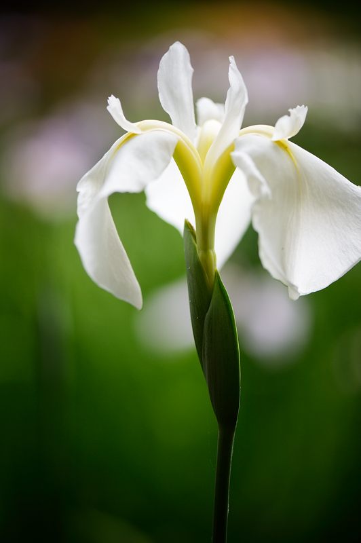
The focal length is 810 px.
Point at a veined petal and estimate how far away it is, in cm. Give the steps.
Position in the image: (98, 214)
Edge pixels: (98, 284), (137, 136)
Size in the image = sqrt((137 - 98)**2 + (284 - 136)**2) = 153 px
Real size ~ 4.8 cm
Distance from the camera = focal length * real size / size in the image = 810 * 4.8 / 153 = 25.4 cm
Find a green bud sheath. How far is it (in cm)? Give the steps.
Position in the image: (214, 334)
Edge pixels: (186, 220), (233, 426)
Size in the image = sqrt((233 - 186)**2 + (426 - 220)**2) = 211 px
Real size ~ 6.8 cm
Distance from the camera = focal length * real size / size in the image = 810 * 6.8 / 211 = 26.1 cm
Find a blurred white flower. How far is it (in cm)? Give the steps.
Position in the image: (252, 315)
Edge pixels: (136, 315), (310, 318)
Size in the image = sqrt((310 - 136)**2 + (318 - 315)**2) = 174 px
Real size ~ 12.0 cm
Distance from the camera = focal length * real size / size in the image = 810 * 12.0 / 174 = 55.9 cm
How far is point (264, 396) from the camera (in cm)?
57.7
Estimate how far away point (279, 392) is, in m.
0.58
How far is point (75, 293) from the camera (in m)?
0.65
